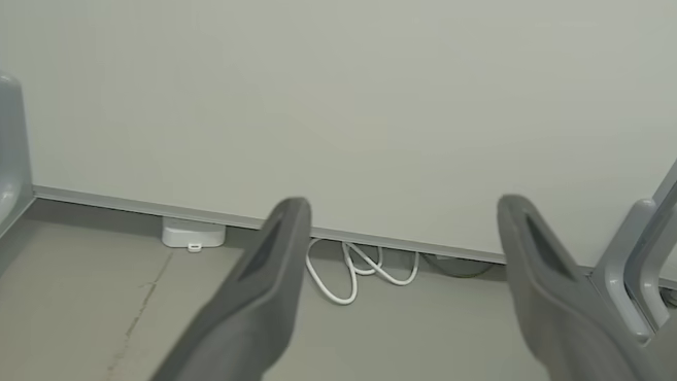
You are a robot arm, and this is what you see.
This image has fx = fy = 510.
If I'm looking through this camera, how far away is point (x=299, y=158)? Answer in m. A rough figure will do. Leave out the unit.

0.74

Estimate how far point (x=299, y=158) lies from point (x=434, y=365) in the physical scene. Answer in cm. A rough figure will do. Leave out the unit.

36

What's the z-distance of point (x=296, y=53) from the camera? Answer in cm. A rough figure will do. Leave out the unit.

66

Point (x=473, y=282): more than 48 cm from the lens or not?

Yep

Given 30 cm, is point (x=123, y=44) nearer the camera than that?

Nope

